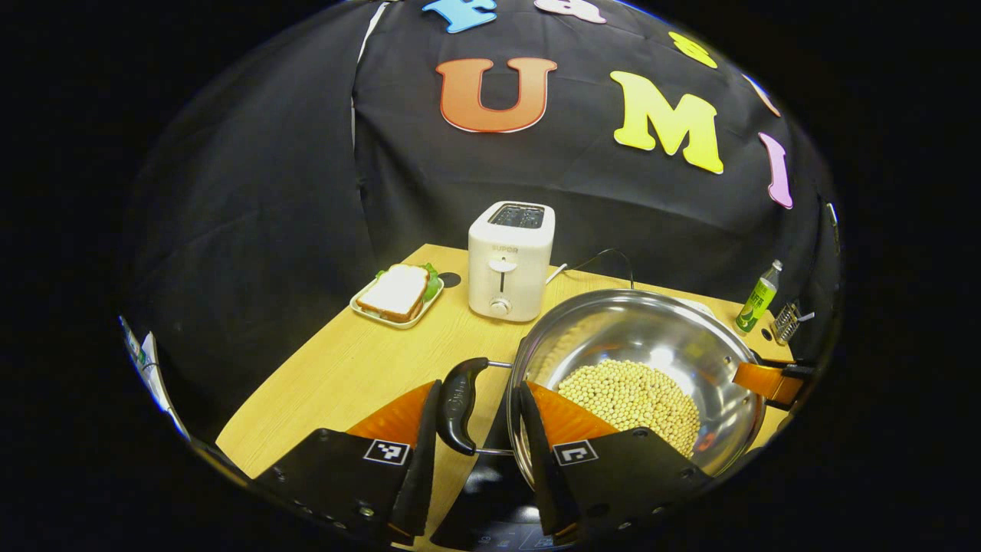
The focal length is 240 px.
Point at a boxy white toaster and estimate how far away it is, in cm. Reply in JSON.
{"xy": [512, 232], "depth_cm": 30.4}
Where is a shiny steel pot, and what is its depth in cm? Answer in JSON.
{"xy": [621, 324], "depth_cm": 23.8}
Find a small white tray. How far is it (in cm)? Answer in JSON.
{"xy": [369, 315], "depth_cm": 33.6}
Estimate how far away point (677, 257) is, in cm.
53.7
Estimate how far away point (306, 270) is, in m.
0.516
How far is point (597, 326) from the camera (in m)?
0.235
